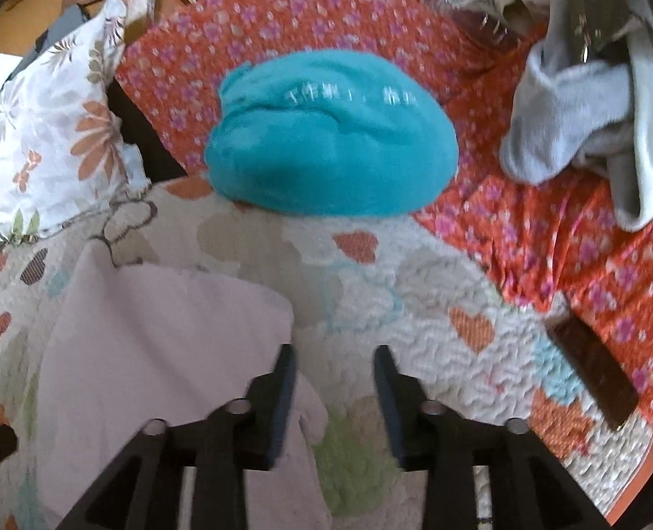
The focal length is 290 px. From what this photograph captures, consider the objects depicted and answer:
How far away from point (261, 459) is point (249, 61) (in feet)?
1.74

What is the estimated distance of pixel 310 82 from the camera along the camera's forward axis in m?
0.30

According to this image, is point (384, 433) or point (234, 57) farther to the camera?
point (234, 57)

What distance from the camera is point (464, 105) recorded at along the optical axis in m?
0.43

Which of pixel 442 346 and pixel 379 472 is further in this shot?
pixel 442 346

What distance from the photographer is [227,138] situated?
33.6 centimetres

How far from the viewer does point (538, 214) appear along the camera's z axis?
318mm

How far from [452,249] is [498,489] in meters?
0.35

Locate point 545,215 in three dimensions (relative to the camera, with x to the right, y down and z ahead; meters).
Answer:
(0.302, -0.072, 0.309)

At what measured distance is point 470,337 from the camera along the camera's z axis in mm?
262

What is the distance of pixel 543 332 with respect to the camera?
25.7 cm

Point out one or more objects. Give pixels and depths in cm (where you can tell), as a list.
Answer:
- quilted heart-patterned bedspread (431, 311): 28.6 cm
- garment (161, 344)

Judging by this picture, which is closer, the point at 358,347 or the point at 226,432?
the point at 226,432

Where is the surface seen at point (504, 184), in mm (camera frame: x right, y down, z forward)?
(274, -128, 372)

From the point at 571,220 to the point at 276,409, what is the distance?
39.6 centimetres

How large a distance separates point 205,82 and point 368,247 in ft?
1.31

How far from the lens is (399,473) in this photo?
16.3 centimetres

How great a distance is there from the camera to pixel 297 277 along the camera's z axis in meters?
0.31
